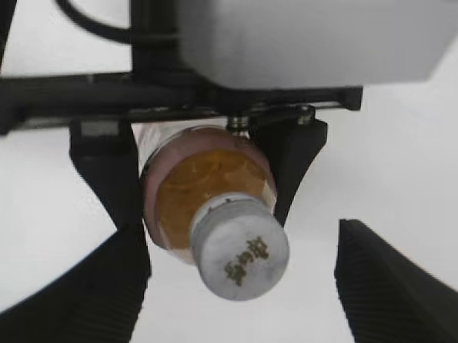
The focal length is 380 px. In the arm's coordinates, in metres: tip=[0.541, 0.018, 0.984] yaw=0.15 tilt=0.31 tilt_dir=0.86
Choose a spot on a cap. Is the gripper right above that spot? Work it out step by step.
Cap: at (239, 256)
Spot straight below the gripper: (244, 249)
Error right in the picture: about -0.005 m
Error up in the picture: about 0.004 m
Picture right, in the arm's axes = (cos(yaw), sin(yaw)) = (cos(0.15), sin(0.15)) = (0.989, 0.149)
Picture up, in the arm's axes = (-sin(yaw), cos(yaw)) = (-0.149, 0.989)
Move = error right * picture right + error up * picture up = -0.005 * (0.989, 0.149) + 0.004 * (-0.149, 0.989) = (-0.006, 0.003) m
Target = tip + move = (0.541, 0.018) + (-0.006, 0.003) = (0.535, 0.021) m
Distance to move = sqrt((-0.006)^2 + 0.003^2) = 0.007 m
Lined up (within 0.02 m)? 0.007 < 0.02, so yes
